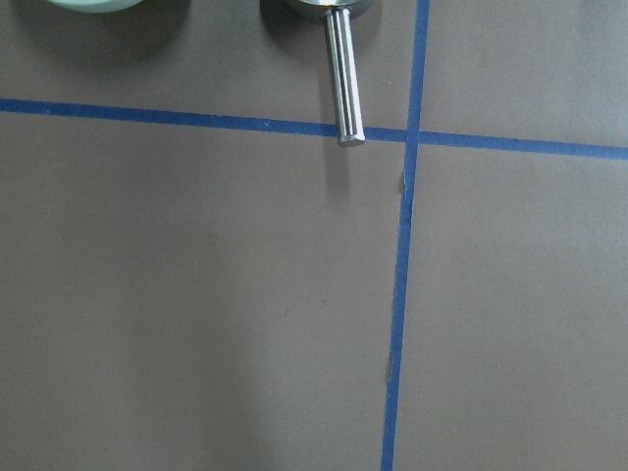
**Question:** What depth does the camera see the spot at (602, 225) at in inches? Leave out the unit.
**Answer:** 15.0

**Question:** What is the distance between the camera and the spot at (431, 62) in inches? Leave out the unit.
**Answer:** 14.4

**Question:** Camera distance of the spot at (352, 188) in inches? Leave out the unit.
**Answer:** 14.5

